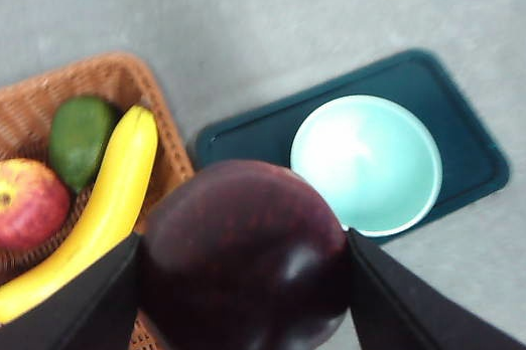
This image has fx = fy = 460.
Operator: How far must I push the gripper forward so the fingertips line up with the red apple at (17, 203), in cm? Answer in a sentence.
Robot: Depth-wise, along the approach, the red apple at (17, 203) lies in front of the fingers by 19.8 centimeters.
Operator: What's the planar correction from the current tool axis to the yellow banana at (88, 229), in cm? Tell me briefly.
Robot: Go 12.4 centimeters to the left and 12.6 centimeters down.
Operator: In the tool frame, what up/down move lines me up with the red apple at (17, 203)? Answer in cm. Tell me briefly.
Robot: It's 9.8 centimeters down.
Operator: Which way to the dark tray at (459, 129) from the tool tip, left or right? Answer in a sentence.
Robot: Relative to the gripper, the dark tray at (459, 129) is on the right.
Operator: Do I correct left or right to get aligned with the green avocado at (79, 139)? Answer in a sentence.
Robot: To bring the tool in line with the green avocado at (79, 139), nudge it left.
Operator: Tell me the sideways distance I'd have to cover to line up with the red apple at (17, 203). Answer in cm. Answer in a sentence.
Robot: The off-center distance of the red apple at (17, 203) from the gripper centerline is 17.1 centimeters to the left.
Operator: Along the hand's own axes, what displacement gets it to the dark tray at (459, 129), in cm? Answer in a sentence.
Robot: Shift 21.0 centimeters to the right, 8.2 centimeters down and 32.0 centimeters forward.
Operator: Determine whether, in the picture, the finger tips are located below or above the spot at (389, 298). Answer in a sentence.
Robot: In the picture, the finger tips are above the spot at (389, 298).
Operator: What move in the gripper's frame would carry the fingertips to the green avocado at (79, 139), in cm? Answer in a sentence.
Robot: It's 13.7 centimeters to the left, 6.4 centimeters down and 24.5 centimeters forward.
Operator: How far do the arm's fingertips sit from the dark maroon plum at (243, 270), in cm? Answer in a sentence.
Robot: From the fingertips, the distance to the dark maroon plum at (243, 270) comes to 2.7 centimeters.
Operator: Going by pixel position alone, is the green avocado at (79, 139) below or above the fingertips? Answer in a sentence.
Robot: The green avocado at (79, 139) appears above the fingertips in the picture.
